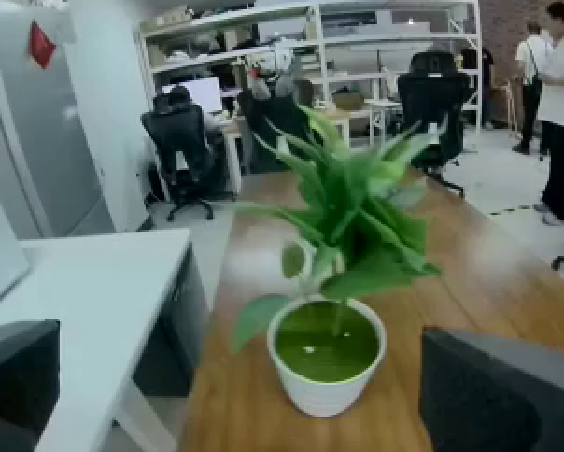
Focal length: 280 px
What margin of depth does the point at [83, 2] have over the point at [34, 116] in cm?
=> 56.1
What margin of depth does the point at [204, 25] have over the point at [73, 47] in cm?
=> 116.9
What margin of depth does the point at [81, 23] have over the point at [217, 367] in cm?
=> 88.9
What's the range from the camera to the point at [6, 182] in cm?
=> 58.3
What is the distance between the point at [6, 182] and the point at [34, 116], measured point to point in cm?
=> 23.5
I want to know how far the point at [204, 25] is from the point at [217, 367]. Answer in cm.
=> 306.3
